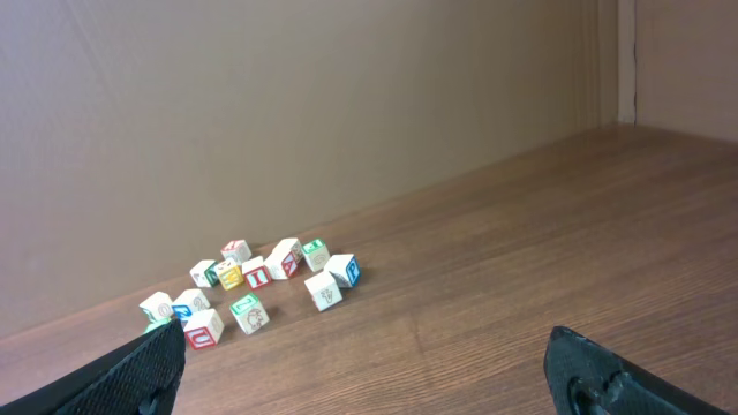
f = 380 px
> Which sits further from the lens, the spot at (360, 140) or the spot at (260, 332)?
the spot at (360, 140)
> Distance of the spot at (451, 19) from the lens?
0.564 metres
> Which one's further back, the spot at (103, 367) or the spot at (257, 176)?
the spot at (257, 176)
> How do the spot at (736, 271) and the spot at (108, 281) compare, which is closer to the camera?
the spot at (736, 271)
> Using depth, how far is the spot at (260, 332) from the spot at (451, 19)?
0.516 metres
